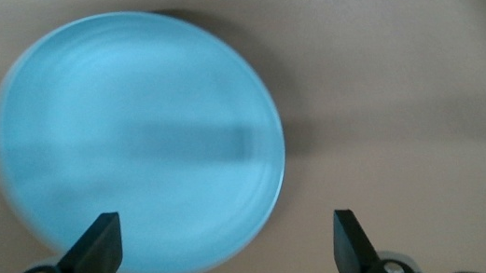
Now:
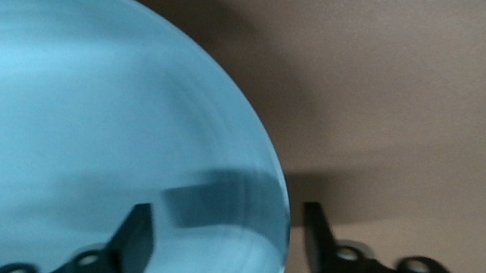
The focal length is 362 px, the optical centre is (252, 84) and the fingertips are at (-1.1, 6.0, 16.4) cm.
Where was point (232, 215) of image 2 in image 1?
[250, 149]
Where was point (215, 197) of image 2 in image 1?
[242, 137]
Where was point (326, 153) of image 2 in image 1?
[306, 110]
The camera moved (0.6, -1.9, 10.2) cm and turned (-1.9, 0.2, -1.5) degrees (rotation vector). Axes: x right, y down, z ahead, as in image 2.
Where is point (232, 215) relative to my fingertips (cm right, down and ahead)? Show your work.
Match in image 1: (250, 149)
Lens distortion: small
Without the rotation = (250, 149) rotated by (1.9, -0.2, 1.5) degrees = (247, 137)
Parallax in y = 137 − 215 = -78 px
Pixels from centre = 137 − 84 = 53 px
Depth = (focal length × move down − pixels from centre × move ahead) ÷ parallax = (362 × (-1.9) − 53 × 10.2) ÷ (-78) = (-687.8 − 540.6) ÷ (-78) = -1228.4 ÷ (-78) = 15.7 cm
Right of the camera = (x − centre x) × depth ÷ focal length = (232 − 252) × 15.7 ÷ 362 = -0.9 cm
Down from the camera = (y − centre y) × depth ÷ focal length = (215 − 84) × 15.7 ÷ 362 = 5.7 cm
Offset = (right, down, depth) − fingertips = (-0.9, 5.7, 15.7) − (-1.1, 6.0, 16.4) = (0.2, -0.3, -0.7) cm
Between the fingers? yes
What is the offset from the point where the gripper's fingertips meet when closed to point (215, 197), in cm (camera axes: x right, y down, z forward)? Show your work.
Match in image 1: (242, 137)
Lens distortion: small
Without the rotation = (242, 137) rotated by (1.9, -0.2, 1.5) degrees = (240, 125)
Parallax in y = 125 − 197 = -72 px
Pixels from centre = 125 − 84 = 41 px
Depth = (focal length × move down − pixels from centre × move ahead) ÷ parallax = (362 × (-1.9) − 41 × 10.2) ÷ (-72) = (-687.8 − 418.2) ÷ (-72) = -1106 ÷ (-72) = 15.4 cm
Right of the camera = (x − centre x) × depth ÷ focal length = (215 − 252) × 15.4 ÷ 362 = -1.6 cm
Down from the camera = (y − centre y) × depth ÷ focal length = (197 − 84) × 15.4 ÷ 362 = 4.8 cm
Offset = (right, down, depth) − fingertips = (-1.6, 4.8, 15.4) − (-1.1, 6.0, 16.4) = (-0.5, -1.2, -1.0) cm
Between the fingers? maybe
